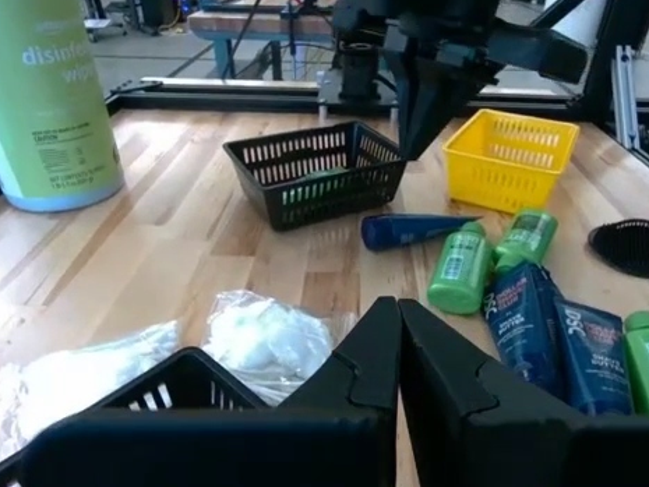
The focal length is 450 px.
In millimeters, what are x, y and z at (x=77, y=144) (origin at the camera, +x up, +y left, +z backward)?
(90, 223, -426)

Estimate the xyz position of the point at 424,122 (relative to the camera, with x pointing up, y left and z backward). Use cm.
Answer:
(8.4, -7.0, -31.0)

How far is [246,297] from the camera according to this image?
0.975ft

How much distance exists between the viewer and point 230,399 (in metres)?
0.206

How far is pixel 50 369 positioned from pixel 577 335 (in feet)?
1.001

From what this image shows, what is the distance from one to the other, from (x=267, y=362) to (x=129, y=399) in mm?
74

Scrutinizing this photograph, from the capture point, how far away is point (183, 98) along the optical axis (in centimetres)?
70.6

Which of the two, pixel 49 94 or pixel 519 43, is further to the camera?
pixel 49 94

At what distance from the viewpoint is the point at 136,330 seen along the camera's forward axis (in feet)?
1.026

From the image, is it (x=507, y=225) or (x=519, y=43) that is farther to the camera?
(x=507, y=225)

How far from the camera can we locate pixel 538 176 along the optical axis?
398mm

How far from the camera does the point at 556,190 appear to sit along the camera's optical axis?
18.82 inches

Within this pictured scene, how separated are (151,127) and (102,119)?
204mm

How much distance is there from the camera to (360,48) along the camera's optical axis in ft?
2.126

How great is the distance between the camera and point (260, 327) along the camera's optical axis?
272 millimetres

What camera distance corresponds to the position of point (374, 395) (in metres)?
0.061

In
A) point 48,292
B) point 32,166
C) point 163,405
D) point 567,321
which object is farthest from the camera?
point 32,166

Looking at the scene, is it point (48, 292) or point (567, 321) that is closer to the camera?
point (567, 321)

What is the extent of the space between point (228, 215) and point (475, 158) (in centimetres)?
24.1

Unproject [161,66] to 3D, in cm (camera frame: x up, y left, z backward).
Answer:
(141.8, 129.8, -372.4)

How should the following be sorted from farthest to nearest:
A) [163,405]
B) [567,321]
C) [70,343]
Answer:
[70,343], [567,321], [163,405]

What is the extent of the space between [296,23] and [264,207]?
1366 millimetres

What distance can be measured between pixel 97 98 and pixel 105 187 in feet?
0.277
